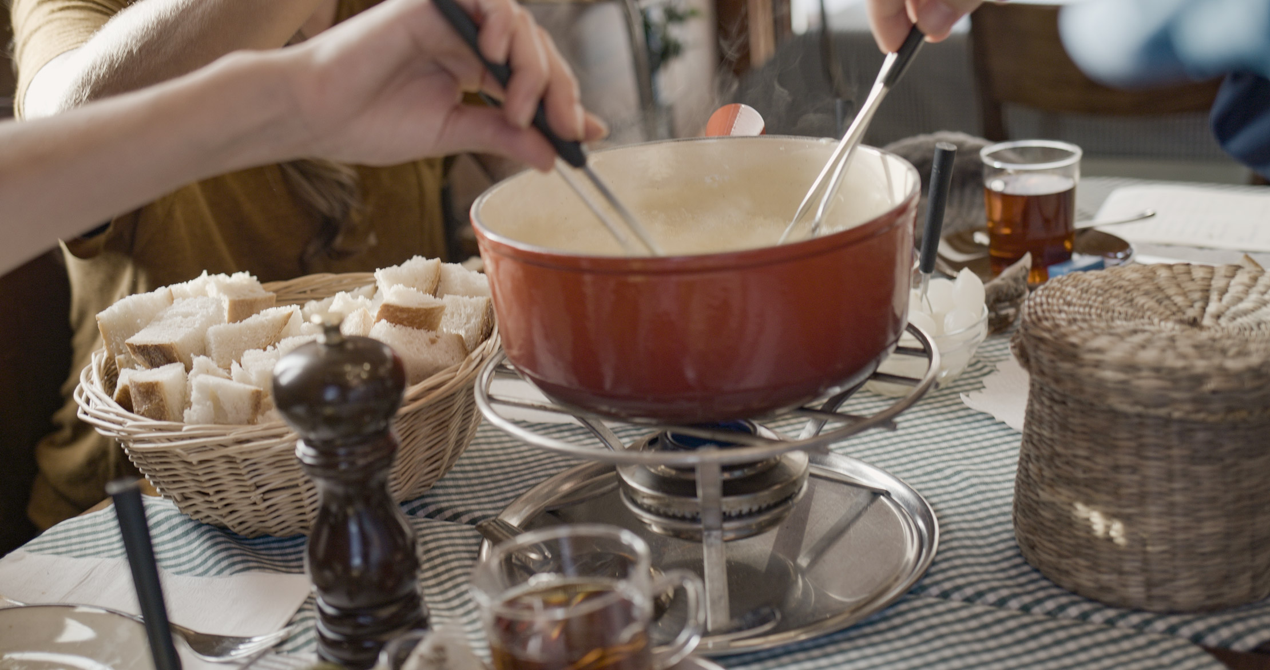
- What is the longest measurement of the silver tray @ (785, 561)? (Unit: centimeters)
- 23 centimeters
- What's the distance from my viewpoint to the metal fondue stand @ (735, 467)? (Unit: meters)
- 0.70 meters
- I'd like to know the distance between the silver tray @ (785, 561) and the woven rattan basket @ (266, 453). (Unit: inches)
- 11 inches
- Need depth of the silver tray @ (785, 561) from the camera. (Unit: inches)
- 28 inches
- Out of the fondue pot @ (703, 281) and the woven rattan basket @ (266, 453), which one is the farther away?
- the woven rattan basket
